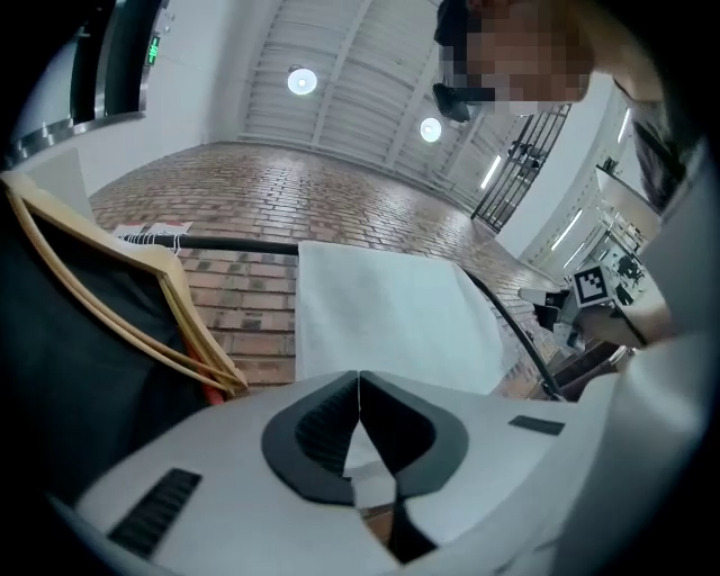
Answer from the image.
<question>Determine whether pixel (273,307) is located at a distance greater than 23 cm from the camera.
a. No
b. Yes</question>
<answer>b</answer>
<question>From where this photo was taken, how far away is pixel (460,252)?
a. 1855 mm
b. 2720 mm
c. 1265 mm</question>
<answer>c</answer>
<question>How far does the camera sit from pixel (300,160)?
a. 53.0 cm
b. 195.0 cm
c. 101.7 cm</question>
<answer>b</answer>
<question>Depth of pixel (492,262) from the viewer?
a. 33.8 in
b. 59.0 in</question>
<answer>b</answer>
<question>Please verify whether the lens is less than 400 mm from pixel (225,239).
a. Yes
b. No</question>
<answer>a</answer>
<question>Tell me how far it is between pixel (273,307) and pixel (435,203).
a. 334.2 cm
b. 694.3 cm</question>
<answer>a</answer>
